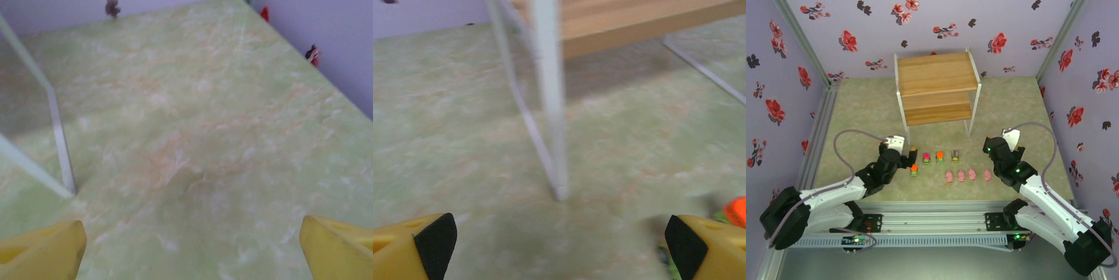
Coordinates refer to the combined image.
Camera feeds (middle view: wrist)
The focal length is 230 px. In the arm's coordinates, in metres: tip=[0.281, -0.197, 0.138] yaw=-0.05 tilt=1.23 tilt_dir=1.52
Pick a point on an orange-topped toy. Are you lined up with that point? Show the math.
Orange-topped toy: pixel (737, 212)
Spot straight below the gripper: (564, 274)
Error right in the picture ≈ 0.139 m
Error up in the picture ≈ 0.039 m
Picture right, in the arm's axes = (cos(yaw), sin(yaw)) = (cos(-0.05), sin(-0.05)) = (0.999, -0.050)
Picture up, in the arm's axes = (-sin(yaw), cos(yaw)) = (0.050, 0.999)
Move = error right × picture right + error up × picture up = 0.139 × (0.999, -0.050) + 0.039 × (0.050, 0.999) = (0.141, 0.032) m
New position = tip + move = (0.281, -0.197) + (0.141, 0.032) = (0.422, -0.165) m
Distance to move = √(0.141² + 0.032²) = 0.145 m
Lined up (within 0.02 m)? 0.145 ≥ 0.02, so no
